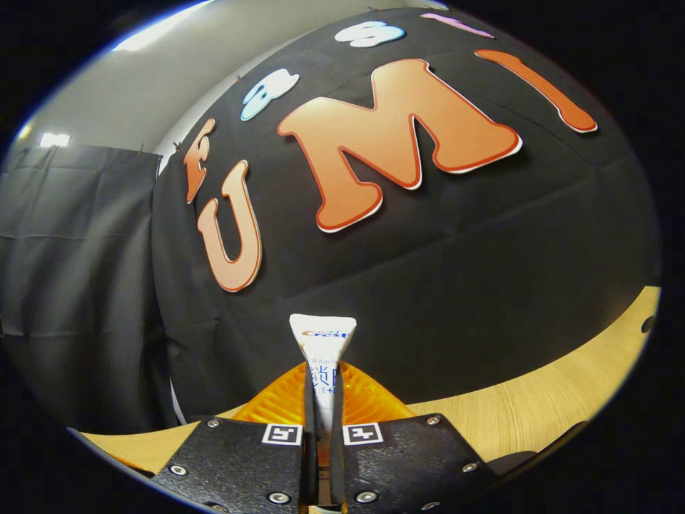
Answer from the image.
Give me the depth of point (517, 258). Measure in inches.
Close to 9.2 in.

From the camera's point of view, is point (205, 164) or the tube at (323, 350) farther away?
My answer is point (205, 164).

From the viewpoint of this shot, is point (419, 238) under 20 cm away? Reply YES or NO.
NO

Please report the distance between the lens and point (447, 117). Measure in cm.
Depth: 25.3 cm.

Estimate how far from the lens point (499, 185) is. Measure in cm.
It's about 23.7 cm away.

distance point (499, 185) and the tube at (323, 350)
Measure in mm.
approx 300 mm

